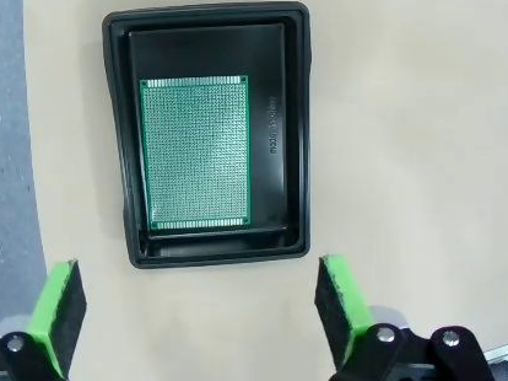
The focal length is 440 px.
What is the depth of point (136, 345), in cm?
37.5
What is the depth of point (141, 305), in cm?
36.4
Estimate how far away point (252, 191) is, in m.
0.341
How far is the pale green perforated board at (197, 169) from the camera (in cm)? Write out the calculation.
Real size ≈ 11.7 cm
Edges: (193, 77), (200, 226)
Apparent size = √((200 − 193)² + (226 − 77)²) = 149 px
Distance from the camera = focal length × real size / apparent size = 440 × 11.7 / 149 = 34.6 cm
